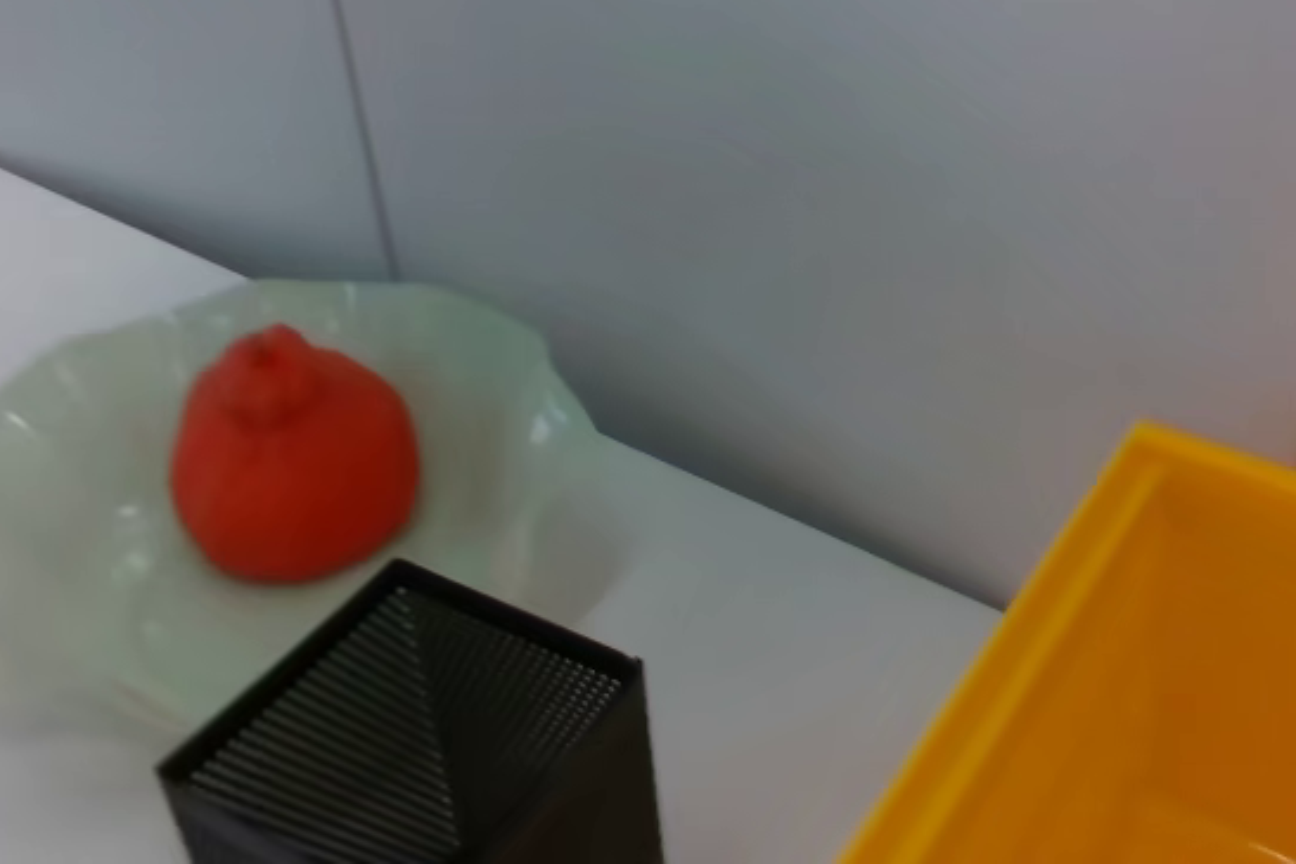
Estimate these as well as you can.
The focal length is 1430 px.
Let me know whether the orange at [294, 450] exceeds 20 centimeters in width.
no

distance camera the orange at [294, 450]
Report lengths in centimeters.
46.3 centimeters

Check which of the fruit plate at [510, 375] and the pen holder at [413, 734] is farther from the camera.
the fruit plate

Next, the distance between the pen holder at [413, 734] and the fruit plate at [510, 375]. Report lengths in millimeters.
226 millimeters

